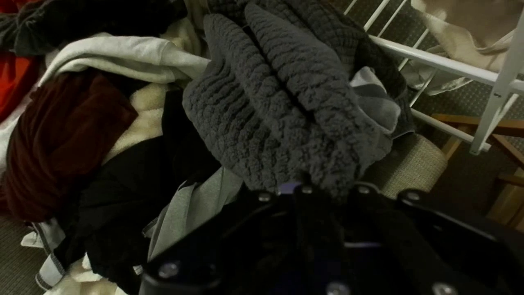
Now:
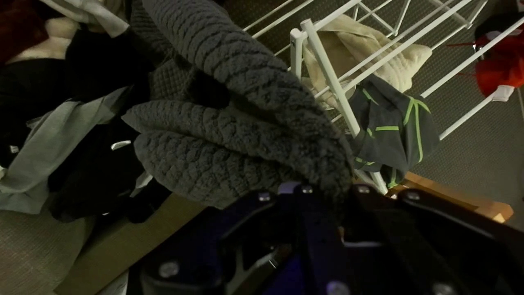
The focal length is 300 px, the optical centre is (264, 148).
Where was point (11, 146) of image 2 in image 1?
[134, 267]
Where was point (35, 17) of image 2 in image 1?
[117, 96]
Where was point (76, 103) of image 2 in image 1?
[192, 186]
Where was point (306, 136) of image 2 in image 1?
moved
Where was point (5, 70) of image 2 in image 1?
[103, 174]
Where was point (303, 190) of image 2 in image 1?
on the gripper
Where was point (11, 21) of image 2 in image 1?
[93, 110]
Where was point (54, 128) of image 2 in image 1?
[176, 229]
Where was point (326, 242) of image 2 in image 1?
on the gripper
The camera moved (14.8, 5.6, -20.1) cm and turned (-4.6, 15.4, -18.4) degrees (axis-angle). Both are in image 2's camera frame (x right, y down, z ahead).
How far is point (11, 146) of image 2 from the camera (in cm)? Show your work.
Match in image 1: (134, 267)
Lens distortion: small
With the camera's turn undone = (134, 267) rotated by (4.6, -15.4, 18.4) degrees = (-6, 192)
Disparity in y = 192 − 146 = 46 px
Pixels from centre = 192 − 148 = 44 px
Depth = (focal length × move down − pixels from centre × move ahead) / disparity = (300 × 5.6 − 44 × (-20.1)) / 46 = (1680 − (-884.4)) / 46 = 2564.4 / 46 = 55.7 cm
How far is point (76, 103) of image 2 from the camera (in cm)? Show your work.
Match in image 1: (192, 186)
Lens distortion: small
With the camera's turn undone = (192, 186) rotated by (4.6, -15.4, 18.4) degrees = (95, 124)
Disparity in y = 124 − 103 = 21 px
Pixels from centre = 124 − 148 = -24 px
Depth = (focal length × move down − pixels from centre × move ahead) / disparity = (300 × 5.6 − (-24) × (-20.1)) / 21 = (1680 − 482.4) / 21 = 1197.6 / 21 = 57.0 cm
